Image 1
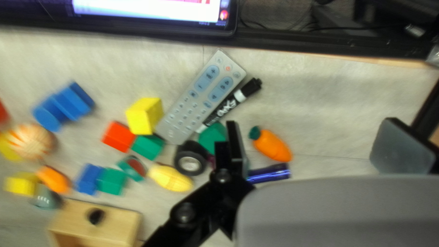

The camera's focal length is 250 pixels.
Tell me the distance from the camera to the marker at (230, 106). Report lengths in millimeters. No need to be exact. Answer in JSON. {"answer_mm": 350}
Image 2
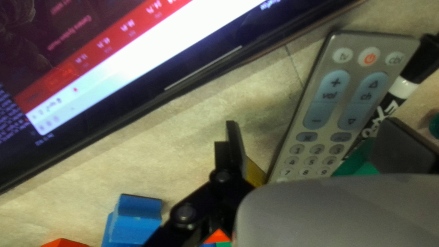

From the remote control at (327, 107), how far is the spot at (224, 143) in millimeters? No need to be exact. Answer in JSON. {"answer_mm": 69}
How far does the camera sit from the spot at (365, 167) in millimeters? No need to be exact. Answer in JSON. {"answer_mm": 187}
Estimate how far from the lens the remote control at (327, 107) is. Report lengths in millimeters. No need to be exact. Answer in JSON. {"answer_mm": 151}
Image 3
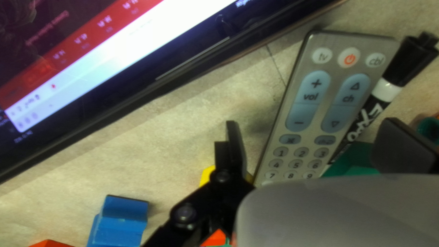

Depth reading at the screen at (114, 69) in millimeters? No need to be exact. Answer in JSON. {"answer_mm": 121}
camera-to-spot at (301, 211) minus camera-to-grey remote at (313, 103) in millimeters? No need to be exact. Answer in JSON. {"answer_mm": -74}
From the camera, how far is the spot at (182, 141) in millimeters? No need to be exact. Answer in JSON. {"answer_mm": 183}
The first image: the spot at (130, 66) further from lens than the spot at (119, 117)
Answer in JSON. {"answer": false}
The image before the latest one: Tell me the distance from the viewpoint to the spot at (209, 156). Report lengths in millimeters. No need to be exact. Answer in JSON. {"answer_mm": 202}
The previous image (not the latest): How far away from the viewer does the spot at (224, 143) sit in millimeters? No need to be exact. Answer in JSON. {"answer_mm": 135}
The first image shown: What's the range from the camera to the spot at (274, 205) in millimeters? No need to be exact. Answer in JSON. {"answer_mm": 75}
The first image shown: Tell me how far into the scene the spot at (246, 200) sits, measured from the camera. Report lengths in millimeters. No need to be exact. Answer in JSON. {"answer_mm": 79}
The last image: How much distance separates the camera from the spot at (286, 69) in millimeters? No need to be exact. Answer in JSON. {"answer_mm": 144}
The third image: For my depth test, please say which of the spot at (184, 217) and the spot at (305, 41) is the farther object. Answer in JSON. {"answer": "spot at (305, 41)"}
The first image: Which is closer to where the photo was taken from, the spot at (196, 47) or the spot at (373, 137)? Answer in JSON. {"answer": "spot at (196, 47)"}
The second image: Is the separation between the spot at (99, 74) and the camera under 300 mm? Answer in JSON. {"answer": true}
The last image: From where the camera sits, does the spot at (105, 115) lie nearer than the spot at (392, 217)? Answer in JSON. {"answer": false}
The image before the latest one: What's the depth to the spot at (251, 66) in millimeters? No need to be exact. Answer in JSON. {"answer_mm": 142}
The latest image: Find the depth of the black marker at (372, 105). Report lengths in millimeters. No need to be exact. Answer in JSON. {"answer_mm": 149}
